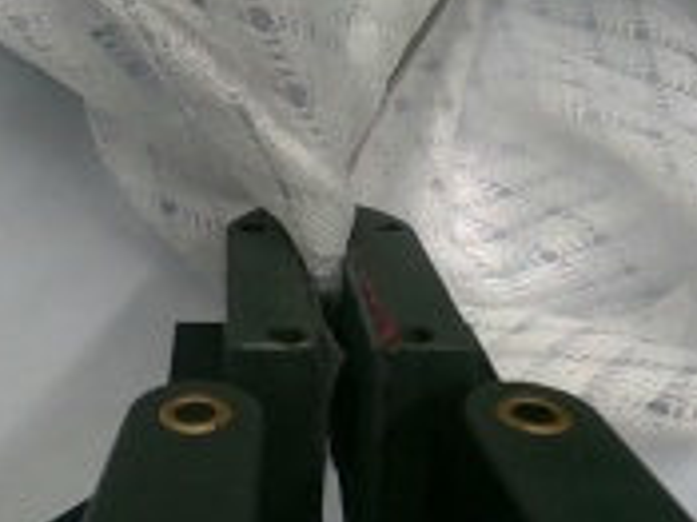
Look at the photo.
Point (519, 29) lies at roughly 14.8 centimeters from the camera.
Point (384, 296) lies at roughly 8.2 centimeters from the camera.
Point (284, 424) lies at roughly 7.4 centimeters from the camera.
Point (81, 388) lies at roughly 10.9 centimeters from the camera.
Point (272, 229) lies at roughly 9.5 centimeters from the camera.
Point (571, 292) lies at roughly 12.6 centimeters from the camera.
